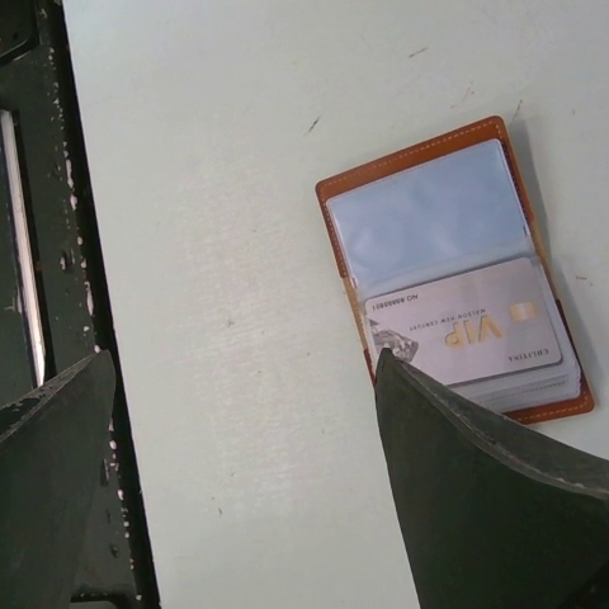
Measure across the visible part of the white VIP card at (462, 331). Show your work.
Real size ≈ 5.4 cm
Opposite edges: (448, 278), (475, 380)
Apparent size = sqrt((475 - 448)^2 + (380 - 278)^2) = 106 px
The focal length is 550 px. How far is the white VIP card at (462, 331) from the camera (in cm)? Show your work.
Distance from the camera = focal length * real size / apparent size = 550 * 5.4 / 106 = 28.0 cm
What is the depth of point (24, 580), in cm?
8.9
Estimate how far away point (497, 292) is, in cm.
27.6
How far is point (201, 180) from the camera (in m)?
0.366
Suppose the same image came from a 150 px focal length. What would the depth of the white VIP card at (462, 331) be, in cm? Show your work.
Distance from the camera = focal length * real size / apparent size = 150 * 5.4 / 106 = 7.6 cm
